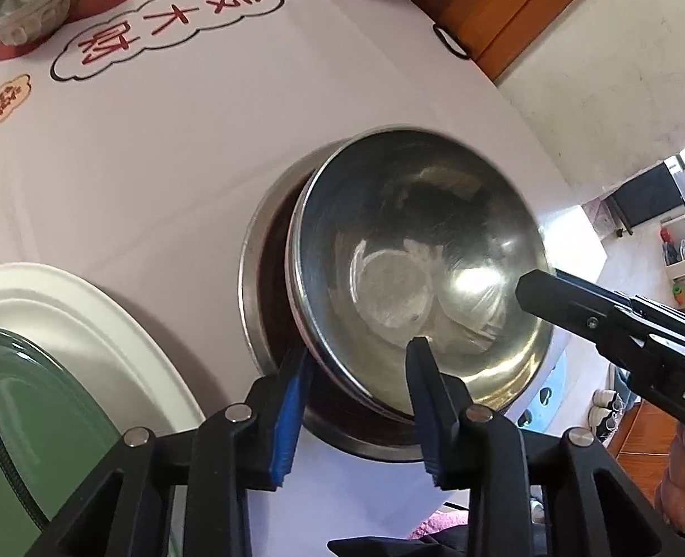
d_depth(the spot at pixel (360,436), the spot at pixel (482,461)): 6.3 cm
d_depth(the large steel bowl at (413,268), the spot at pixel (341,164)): 3.1 cm
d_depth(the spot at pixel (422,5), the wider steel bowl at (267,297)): 17.9 cm
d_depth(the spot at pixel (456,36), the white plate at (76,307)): 15.9 cm
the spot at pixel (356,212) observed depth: 13.8 cm
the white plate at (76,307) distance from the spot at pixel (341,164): 14.0 cm
